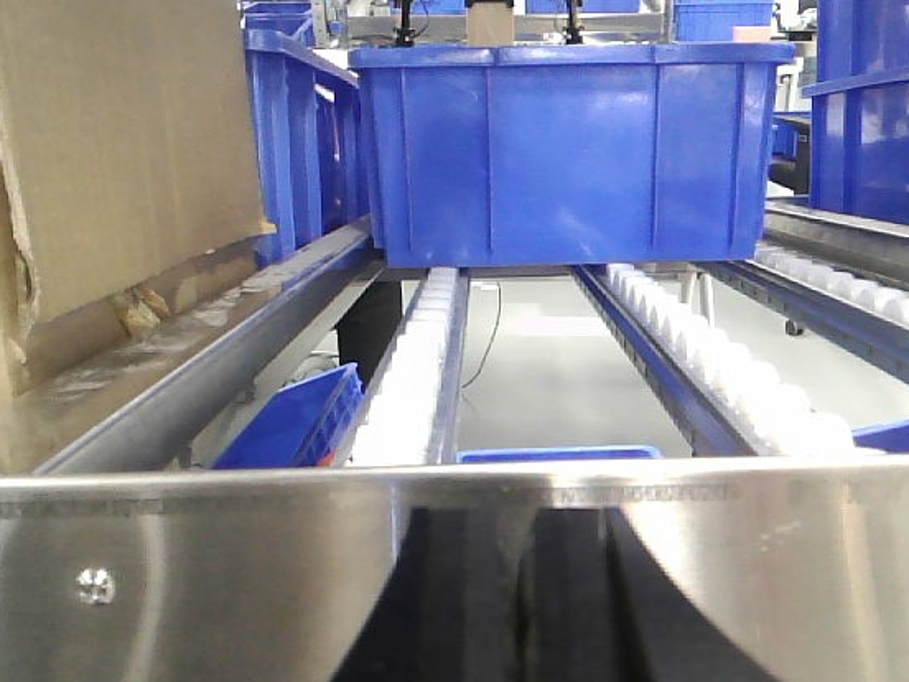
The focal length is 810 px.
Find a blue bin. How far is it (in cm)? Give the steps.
Pixel: (554, 154)
Edges: (369, 157), (769, 152)
Span in the image = √((769 − 369)² + (157 − 152)²) = 400 px
Actual span ≈ 33.4 cm
Distance from the camera = focal length × actual span ÷ span in the image = 810 × 33.4 ÷ 400 = 67.6 cm
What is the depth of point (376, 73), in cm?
64.5
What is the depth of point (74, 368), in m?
0.302
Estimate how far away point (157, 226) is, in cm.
38.1
